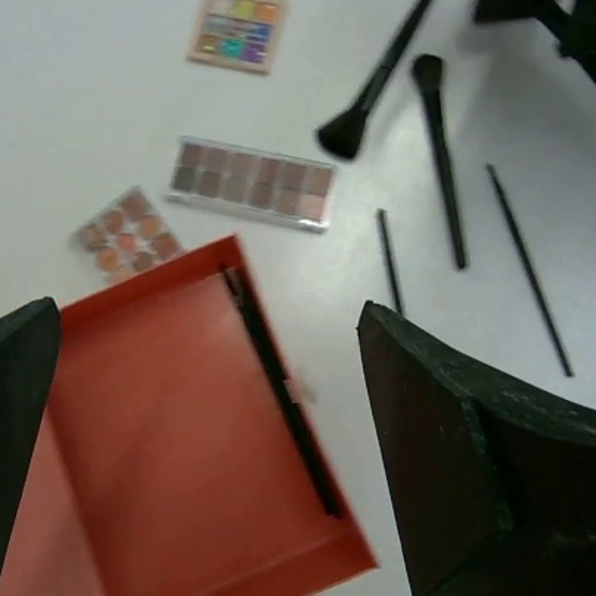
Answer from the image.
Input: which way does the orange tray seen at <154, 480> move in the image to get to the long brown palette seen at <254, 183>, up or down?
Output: Up
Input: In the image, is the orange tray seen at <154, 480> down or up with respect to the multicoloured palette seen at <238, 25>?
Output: Down
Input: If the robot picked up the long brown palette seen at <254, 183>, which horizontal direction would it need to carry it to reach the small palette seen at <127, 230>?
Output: Left
